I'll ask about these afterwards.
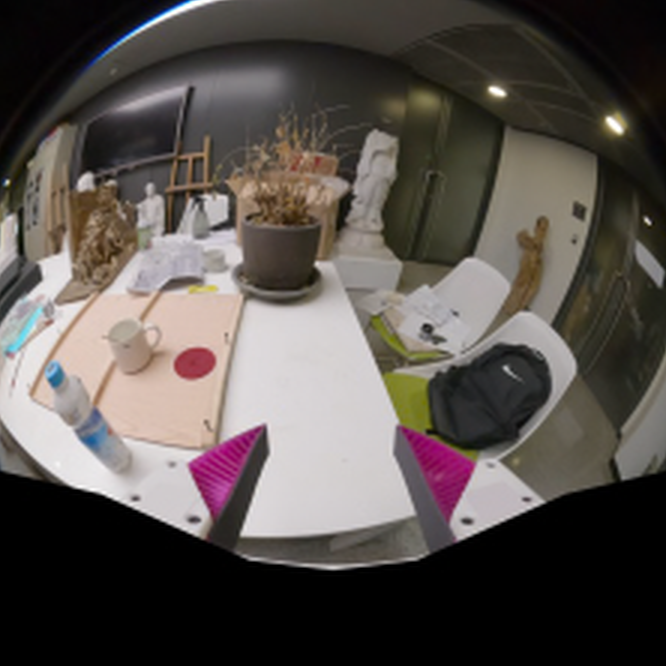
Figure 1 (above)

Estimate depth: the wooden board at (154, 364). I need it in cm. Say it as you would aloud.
forty-five centimetres

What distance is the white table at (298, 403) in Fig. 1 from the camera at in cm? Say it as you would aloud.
forty-five centimetres

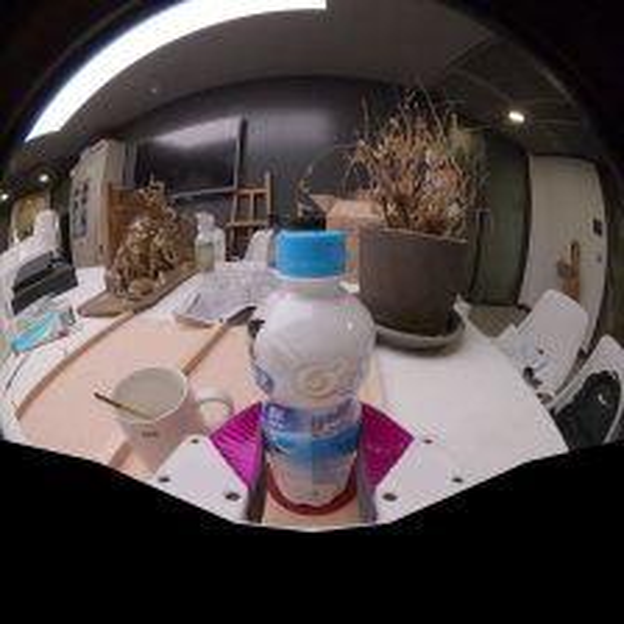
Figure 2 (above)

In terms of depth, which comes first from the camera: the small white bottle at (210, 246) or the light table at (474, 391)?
the light table

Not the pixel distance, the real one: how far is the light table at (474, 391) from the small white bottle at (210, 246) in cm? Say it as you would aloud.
eighty-six centimetres

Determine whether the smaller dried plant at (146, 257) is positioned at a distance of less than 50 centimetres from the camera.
no

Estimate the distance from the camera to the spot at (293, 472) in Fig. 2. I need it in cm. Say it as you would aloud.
twelve centimetres

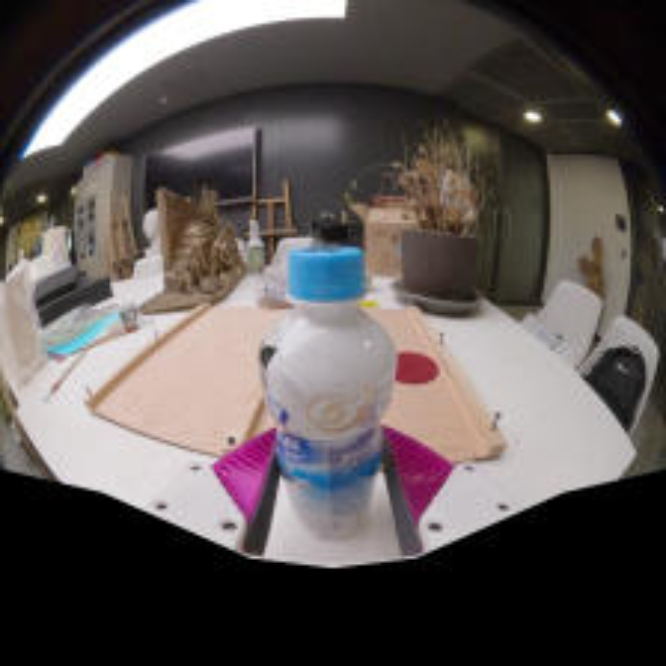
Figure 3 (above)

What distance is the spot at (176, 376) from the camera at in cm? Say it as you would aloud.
thirty-six centimetres

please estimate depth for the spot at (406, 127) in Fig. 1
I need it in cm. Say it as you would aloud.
two hundred twenty-seven centimetres

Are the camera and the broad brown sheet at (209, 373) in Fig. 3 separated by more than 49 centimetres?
no

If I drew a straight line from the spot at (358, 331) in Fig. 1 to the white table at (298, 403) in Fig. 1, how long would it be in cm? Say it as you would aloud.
twenty-seven centimetres

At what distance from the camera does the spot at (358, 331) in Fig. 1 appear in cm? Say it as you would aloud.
sixty-six centimetres

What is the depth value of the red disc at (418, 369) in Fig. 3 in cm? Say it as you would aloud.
thirty-nine centimetres

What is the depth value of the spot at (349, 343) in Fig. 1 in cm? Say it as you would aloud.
sixty-one centimetres

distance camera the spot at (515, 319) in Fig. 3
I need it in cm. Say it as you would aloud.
two hundred seventy-one centimetres

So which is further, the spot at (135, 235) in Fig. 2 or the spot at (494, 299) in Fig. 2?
the spot at (494, 299) in Fig. 2

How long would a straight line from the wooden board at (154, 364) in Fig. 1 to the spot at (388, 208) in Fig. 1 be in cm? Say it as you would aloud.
three hundred thirteen centimetres

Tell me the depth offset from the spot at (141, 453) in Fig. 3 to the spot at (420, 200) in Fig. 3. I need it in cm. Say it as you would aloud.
forty-one centimetres

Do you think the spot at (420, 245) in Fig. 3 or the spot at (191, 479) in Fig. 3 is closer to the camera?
the spot at (191, 479) in Fig. 3

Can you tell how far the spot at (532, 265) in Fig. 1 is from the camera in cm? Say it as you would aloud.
two hundred twenty-eight centimetres

